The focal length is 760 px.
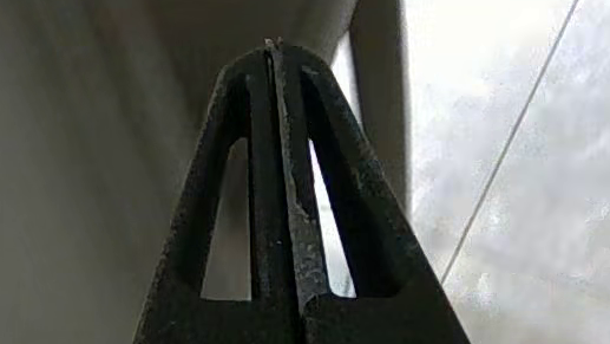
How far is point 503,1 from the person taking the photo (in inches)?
47.65

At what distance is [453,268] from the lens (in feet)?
2.85

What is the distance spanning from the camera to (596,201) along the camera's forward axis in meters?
0.92

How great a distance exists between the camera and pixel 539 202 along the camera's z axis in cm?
92.0

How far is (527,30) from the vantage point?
1149 millimetres

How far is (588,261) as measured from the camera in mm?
861

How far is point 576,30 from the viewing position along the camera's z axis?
1.14m

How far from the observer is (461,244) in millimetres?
888

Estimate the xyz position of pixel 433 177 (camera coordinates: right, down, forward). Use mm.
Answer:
(154, 6, 963)

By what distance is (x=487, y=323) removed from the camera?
0.82m
